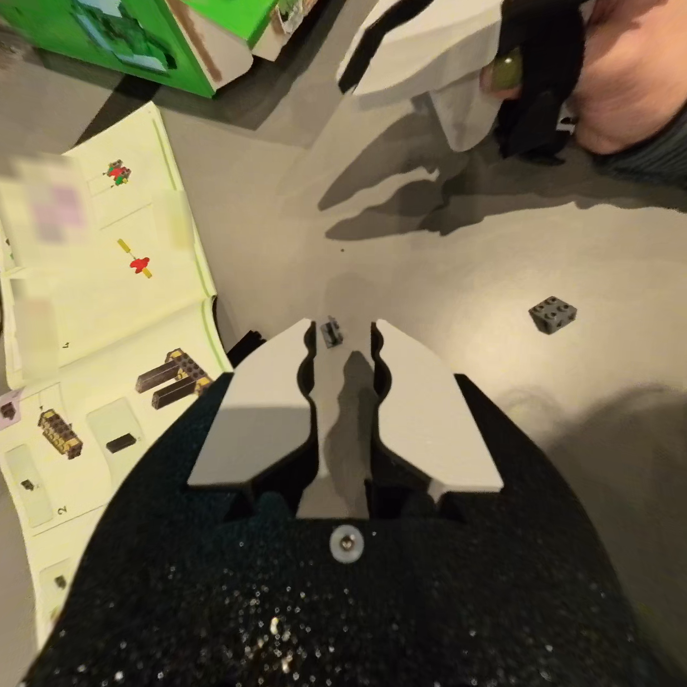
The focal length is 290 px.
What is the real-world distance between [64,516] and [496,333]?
0.990ft

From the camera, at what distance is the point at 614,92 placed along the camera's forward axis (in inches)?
5.33

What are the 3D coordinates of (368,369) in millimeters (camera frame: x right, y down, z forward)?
(16, 16, 182)

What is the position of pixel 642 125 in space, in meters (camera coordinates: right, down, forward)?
(0.150, -0.110, 0.145)

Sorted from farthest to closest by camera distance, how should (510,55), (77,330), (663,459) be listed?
(77,330) → (663,459) → (510,55)

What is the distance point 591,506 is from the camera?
5.84 inches

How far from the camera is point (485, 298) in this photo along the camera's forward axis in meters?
0.179

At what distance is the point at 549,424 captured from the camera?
0.523 ft

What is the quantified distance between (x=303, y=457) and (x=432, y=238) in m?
0.172

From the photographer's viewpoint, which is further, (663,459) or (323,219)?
(323,219)

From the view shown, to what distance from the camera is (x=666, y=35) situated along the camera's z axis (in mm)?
124

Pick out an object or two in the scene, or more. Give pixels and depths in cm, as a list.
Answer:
- booklet (112, 296): 22.3 cm

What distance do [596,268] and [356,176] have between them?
6.57 inches

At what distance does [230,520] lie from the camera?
0.058m

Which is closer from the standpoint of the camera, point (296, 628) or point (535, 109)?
point (296, 628)

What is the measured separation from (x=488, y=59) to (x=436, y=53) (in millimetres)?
20

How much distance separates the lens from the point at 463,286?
0.602 feet

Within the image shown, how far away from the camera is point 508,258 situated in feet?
0.598
